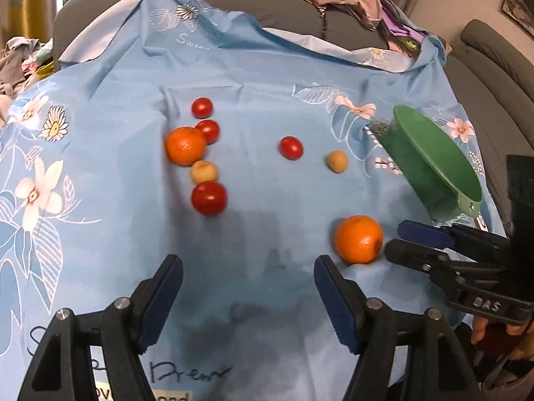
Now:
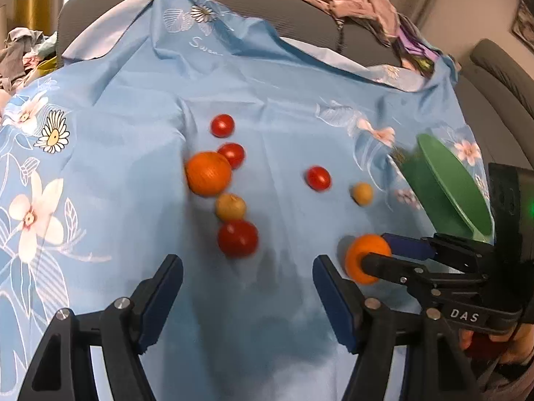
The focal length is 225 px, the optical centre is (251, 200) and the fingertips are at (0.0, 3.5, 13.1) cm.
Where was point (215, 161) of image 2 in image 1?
[189, 134]
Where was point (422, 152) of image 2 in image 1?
[399, 122]
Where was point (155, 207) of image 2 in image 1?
[140, 179]
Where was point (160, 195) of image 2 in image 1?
[143, 168]
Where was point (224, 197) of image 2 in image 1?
[197, 163]
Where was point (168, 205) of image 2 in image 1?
[151, 177]
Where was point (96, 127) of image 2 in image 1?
[91, 117]
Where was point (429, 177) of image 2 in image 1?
[409, 147]
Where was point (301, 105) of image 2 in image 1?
[279, 86]
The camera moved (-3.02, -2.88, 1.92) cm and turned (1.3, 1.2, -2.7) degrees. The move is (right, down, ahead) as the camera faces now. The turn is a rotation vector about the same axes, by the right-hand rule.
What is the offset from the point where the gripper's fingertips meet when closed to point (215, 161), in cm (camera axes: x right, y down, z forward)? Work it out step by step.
In image 1: (189, 134)
Lens distortion: too large to triangulate
Depth by eye ~ 18.6 cm
Right of the camera = (x - centre x) * depth / focal length = (215 - 251) * 18.6 / 225 = -3.0 cm
Down from the camera = (y - centre y) * depth / focal length = (161 - 200) * 18.6 / 225 = -3.2 cm
Offset = (right, down, depth) - fingertips = (-3.0, -3.2, 18.6) - (0.0, 3.5, 13.1) = (-3.0, -6.7, 5.5) cm
Between the fingers? no
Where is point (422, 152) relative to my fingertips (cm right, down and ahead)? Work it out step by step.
In image 1: (399, 122)
Lens distortion: too large to triangulate
Depth by eye ~ 22.5 cm
Right of the camera ~ 22.4 cm
Down from the camera ~ -6.3 cm
Offset = (right, down, depth) - fingertips = (22.4, -6.3, 22.5) - (0.0, 3.5, 13.1) = (22.4, -9.8, 9.4) cm
Between the fingers? no
